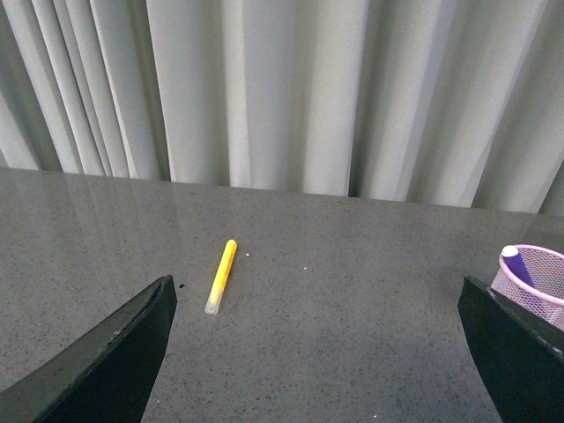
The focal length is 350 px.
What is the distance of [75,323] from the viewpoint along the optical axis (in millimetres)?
391

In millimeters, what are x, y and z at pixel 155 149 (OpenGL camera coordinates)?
(-252, 134, -700)

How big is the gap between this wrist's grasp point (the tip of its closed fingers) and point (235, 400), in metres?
0.273

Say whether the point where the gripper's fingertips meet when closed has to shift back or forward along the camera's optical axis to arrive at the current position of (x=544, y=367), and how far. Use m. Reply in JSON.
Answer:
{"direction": "back", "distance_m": 0.030}

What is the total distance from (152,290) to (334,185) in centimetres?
60.7

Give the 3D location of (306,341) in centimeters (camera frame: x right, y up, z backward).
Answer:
(2.7, -13.7, -38.6)

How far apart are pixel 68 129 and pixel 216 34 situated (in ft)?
1.107

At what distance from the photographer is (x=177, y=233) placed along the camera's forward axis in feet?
1.810

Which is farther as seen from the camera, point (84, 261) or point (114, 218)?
point (114, 218)

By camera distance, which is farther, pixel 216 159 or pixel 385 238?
pixel 216 159

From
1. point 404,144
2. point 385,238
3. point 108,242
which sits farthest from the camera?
point 404,144

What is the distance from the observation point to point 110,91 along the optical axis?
0.594 meters

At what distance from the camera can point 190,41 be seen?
0.558 metres

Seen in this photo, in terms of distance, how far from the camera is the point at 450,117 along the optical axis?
24.59 inches

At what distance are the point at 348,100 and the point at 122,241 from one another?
0.423m

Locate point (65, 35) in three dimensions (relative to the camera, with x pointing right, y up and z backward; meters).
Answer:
(-0.340, 0.284, -0.547)

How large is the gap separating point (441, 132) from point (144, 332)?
678mm

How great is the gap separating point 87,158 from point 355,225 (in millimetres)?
529

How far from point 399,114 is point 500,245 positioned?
0.270 meters

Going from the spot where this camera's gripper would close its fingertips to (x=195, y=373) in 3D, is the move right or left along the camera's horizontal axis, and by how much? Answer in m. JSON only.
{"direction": "left", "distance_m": 0.095}

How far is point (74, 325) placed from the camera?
1.276 feet

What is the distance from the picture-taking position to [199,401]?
0.323 m

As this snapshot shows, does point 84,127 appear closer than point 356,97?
No

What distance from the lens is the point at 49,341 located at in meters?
0.371

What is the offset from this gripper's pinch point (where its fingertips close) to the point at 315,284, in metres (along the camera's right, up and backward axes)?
(0.036, -0.068, -0.363)

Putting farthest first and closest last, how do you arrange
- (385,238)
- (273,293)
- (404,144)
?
(404,144), (385,238), (273,293)

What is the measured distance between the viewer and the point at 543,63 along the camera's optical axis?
0.569 m
